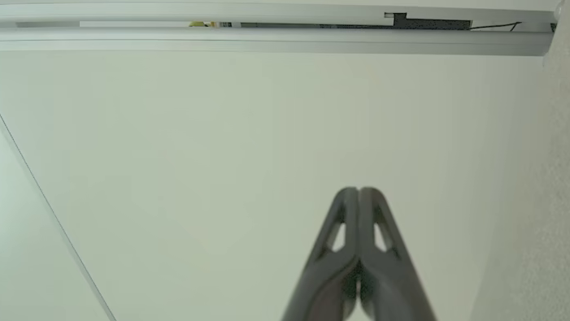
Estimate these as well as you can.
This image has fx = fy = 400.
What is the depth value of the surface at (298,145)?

783 millimetres

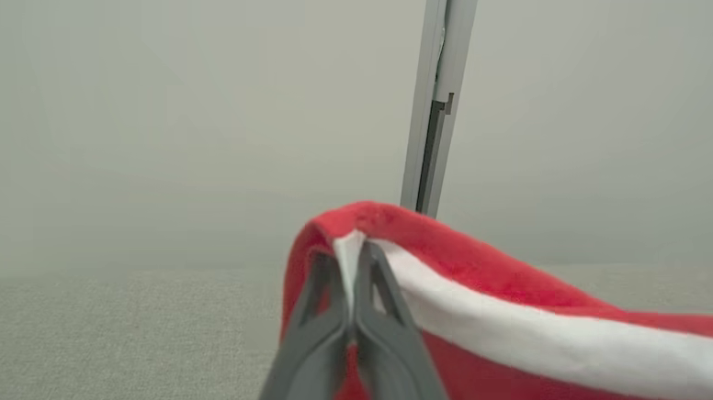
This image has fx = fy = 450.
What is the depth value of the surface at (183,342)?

346 millimetres

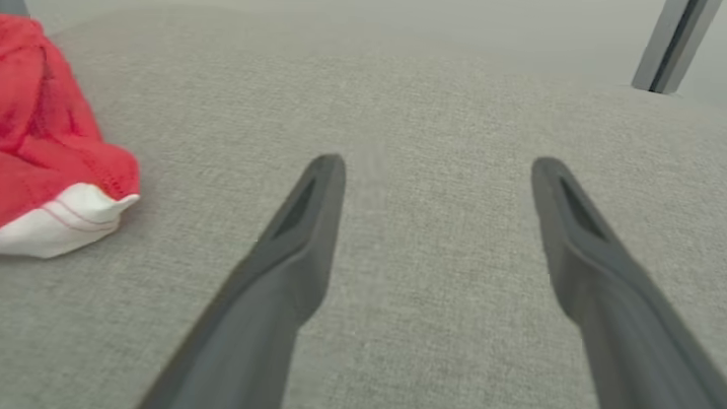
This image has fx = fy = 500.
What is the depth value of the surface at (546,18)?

629 millimetres

